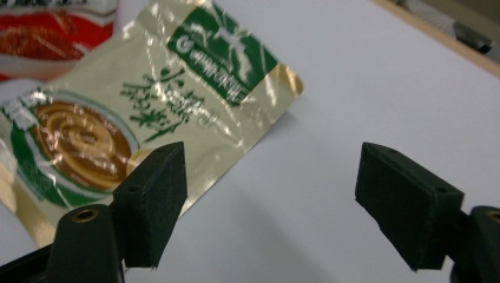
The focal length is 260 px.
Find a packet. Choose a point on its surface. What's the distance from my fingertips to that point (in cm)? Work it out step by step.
Where the fingertips would meet: at (269, 156), depth ≈ 11.2 cm
Packet: at (183, 80), depth ≈ 18.1 cm
Forward = object depth - fingertip depth = 18.1 - 11.2 = 6.9 cm
Right of the fingertips ≈ -5.6 cm
Down from the fingertips ≈ -4.9 cm
Straight-line distance = √(forward² + right² + down²) = √(6.9² + (-5.6)² + (-4.9)²) = 10.1 cm
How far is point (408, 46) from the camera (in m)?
0.296
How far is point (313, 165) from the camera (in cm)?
17.9
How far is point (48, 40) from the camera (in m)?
0.167
